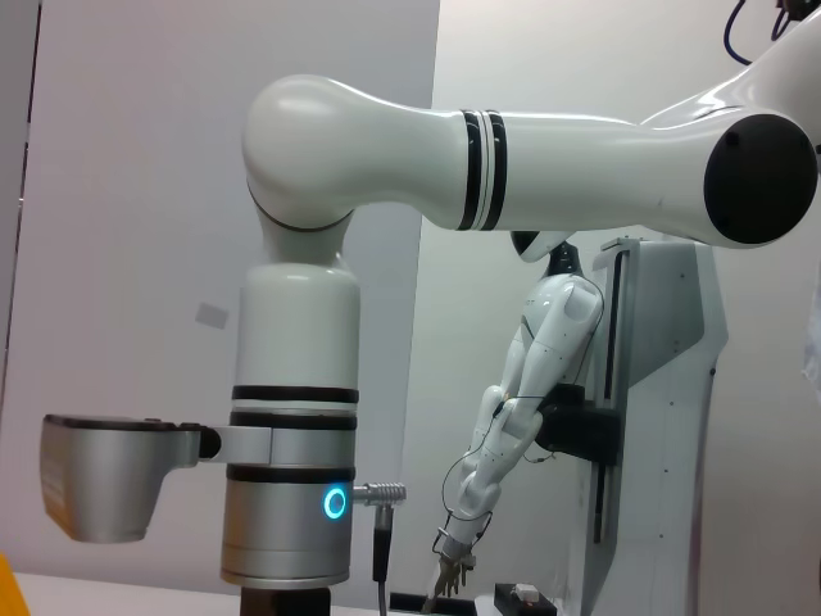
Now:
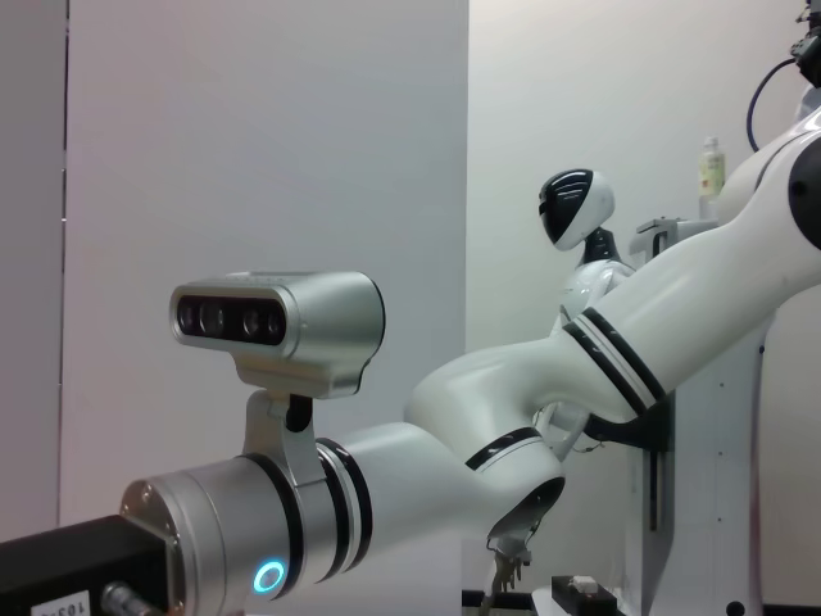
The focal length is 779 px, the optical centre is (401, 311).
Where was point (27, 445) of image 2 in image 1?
out of view
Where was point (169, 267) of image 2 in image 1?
[125, 241]
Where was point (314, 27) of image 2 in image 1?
[287, 16]
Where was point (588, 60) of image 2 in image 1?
[566, 79]
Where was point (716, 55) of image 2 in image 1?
[690, 84]
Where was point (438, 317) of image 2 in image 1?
[388, 309]
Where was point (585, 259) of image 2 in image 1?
[549, 272]
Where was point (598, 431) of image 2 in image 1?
[549, 441]
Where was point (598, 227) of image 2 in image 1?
[563, 242]
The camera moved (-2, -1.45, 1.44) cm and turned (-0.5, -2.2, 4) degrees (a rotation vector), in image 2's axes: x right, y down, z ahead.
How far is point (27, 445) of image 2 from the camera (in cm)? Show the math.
Match in image 1: out of view, so can't triangulate
Depth: about 73.2 cm
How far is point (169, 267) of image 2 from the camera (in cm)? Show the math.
Match in image 1: (125, 241)
Lens distortion: small
Without the rotation = (125, 241) rotated by (0.5, 2.2, -4) degrees = (154, 253)
Shift in x = 154 - 169 = -15 px
Pixels from centre = 154 - 401 = -247 px
Depth = (focal length * move right - pixels from centre * move ahead) / shift = (779 * (-2) - (-247) * 1.44) / (-15) = (-1558 - (-355.68)) / (-15) = -1202.32 / (-15) = 80.2 cm
